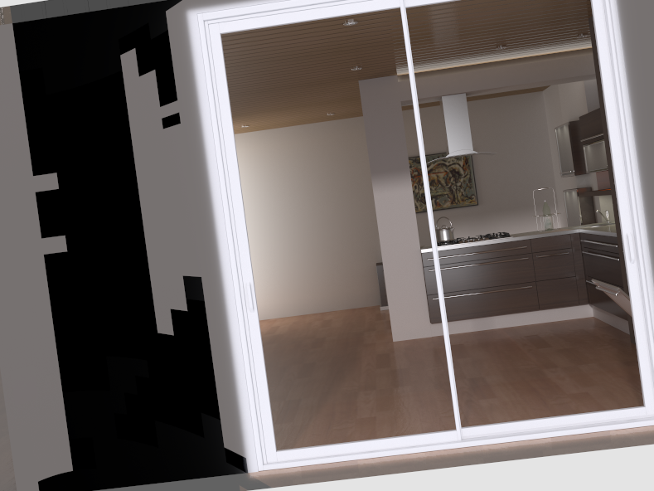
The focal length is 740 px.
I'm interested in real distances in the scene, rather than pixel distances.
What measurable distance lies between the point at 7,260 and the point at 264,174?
21.2ft

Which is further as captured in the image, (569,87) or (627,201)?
(569,87)

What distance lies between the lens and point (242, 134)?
1052 centimetres

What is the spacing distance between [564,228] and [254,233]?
456 centimetres

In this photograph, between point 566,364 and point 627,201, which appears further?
point 566,364

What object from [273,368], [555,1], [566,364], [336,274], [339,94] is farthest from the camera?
[336,274]

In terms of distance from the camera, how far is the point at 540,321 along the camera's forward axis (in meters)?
7.47

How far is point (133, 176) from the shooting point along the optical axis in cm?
417

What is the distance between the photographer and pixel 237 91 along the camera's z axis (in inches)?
284

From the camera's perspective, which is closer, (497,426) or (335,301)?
(497,426)

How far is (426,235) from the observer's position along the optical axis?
34.2 ft

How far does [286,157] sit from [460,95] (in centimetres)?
360

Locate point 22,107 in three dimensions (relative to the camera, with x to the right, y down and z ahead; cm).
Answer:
(-173, -79, 419)

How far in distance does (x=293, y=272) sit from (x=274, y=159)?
5.38 ft

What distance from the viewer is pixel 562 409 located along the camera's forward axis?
15.0 ft

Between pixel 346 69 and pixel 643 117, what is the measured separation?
3353 millimetres

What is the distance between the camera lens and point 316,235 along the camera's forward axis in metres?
10.5

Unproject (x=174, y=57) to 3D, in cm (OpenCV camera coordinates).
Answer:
(-86, -106, 412)

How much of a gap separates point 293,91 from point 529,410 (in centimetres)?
431

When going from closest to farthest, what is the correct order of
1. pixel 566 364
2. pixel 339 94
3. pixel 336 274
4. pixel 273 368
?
pixel 566 364 < pixel 273 368 < pixel 339 94 < pixel 336 274

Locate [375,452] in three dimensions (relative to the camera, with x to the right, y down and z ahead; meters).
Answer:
(0.27, 1.16, 4.16)

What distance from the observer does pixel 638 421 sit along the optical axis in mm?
4056

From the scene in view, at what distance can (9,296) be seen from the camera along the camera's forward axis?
13.9 ft
